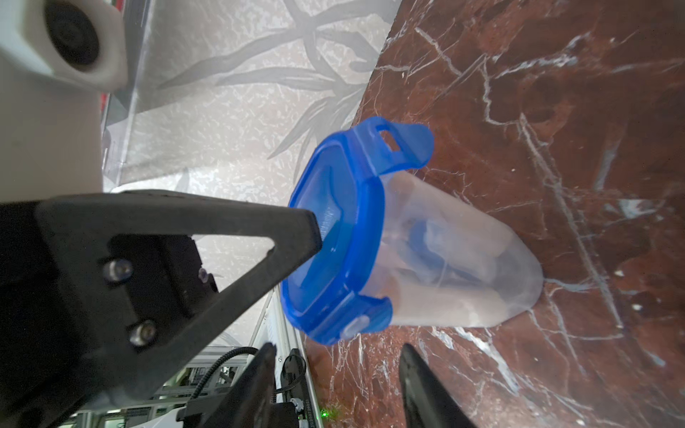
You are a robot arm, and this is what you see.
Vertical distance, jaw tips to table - 13.4 centimeters
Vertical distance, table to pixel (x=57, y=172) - 24.3 centimeters
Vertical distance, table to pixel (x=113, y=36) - 23.9 centimeters
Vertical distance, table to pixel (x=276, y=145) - 10.0 centimeters
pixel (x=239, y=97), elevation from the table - 18.7 centimeters
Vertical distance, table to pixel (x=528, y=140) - 0.0 centimeters
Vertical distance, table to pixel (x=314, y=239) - 15.6 centimeters
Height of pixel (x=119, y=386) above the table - 20.2 centimeters
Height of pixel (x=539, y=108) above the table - 0.0 centimeters
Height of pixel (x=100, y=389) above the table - 20.7 centimeters
